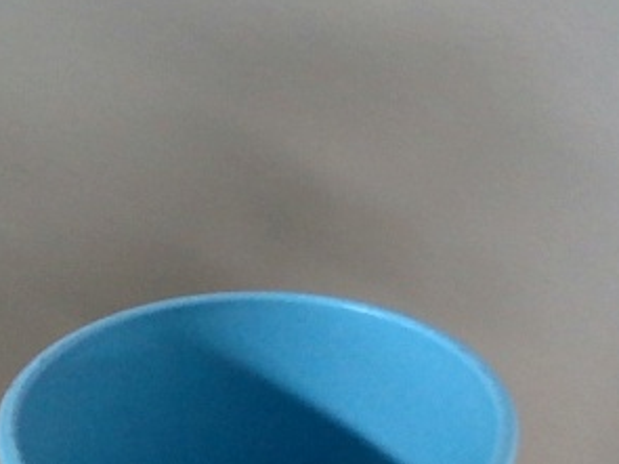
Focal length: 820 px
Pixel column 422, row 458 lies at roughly 15 cm from the camera.
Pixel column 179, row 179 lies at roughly 37 cm from the camera.
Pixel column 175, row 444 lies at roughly 16 cm from the camera.
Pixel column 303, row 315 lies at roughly 16 cm from the camera.
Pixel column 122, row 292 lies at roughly 39 cm from the camera.
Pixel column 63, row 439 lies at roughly 14 cm from the camera.
